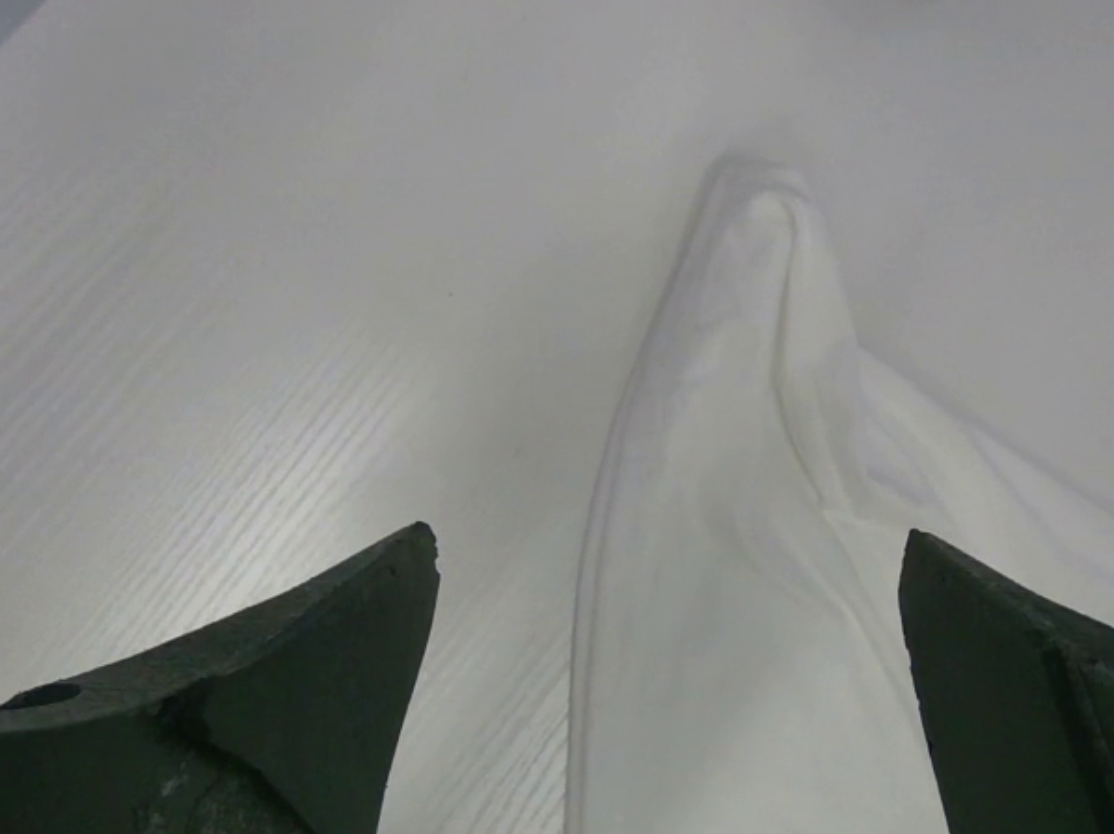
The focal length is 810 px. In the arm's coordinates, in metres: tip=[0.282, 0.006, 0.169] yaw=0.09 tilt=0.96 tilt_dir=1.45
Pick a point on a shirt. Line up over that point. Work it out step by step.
Shirt: pixel (727, 412)
Going straight down, the gripper lands at: (541, 516)
Error right in the picture ≈ 0.072 m
Error up in the picture ≈ 0.041 m
Picture right, in the arm's axes = (cos(yaw), sin(yaw)) = (cos(0.09), sin(0.09)) = (0.996, 0.090)
Picture up, in the arm's axes = (-sin(yaw), cos(yaw)) = (-0.090, 0.996)
Move = error right × picture right + error up × picture up = 0.072 × (0.996, 0.090) + 0.041 × (-0.090, 0.996) = (0.068, 0.047) m
New position = tip + move = (0.282, 0.006) + (0.068, 0.047) = (0.350, 0.053) m
Length of the move = √(0.068² + 0.047²) = 0.083 m
Lined up to begin with (within 0.02 m)? 0.083 ≥ 0.02, so no
